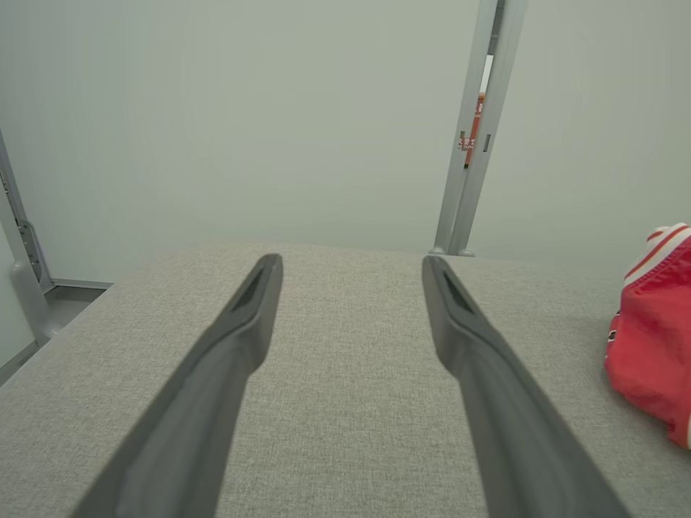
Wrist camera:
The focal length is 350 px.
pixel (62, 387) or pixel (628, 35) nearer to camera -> pixel (62, 387)
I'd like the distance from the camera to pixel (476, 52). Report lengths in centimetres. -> around 63.7cm
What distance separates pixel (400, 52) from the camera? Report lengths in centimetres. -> around 63.7cm
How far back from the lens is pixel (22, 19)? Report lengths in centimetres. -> around 60.9cm
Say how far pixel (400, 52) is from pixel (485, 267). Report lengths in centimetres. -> around 43.6cm
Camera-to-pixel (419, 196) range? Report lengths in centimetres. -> around 76.3cm
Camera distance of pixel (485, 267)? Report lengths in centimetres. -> around 47.1cm
